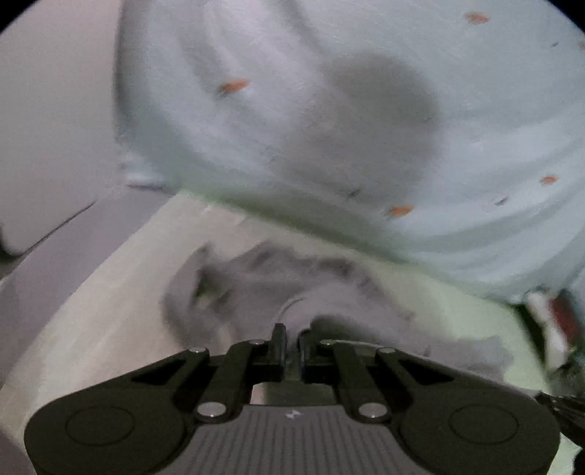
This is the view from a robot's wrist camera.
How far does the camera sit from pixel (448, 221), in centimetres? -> That's 61.3 cm.
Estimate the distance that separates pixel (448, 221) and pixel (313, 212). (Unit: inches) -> ~13.8 in
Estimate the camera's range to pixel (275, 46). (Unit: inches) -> The depth is 17.5 in.
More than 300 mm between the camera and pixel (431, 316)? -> Yes.
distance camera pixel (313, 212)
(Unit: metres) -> Pixel (313, 212) sits about 0.656 m away.
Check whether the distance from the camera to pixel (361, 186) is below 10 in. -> No.
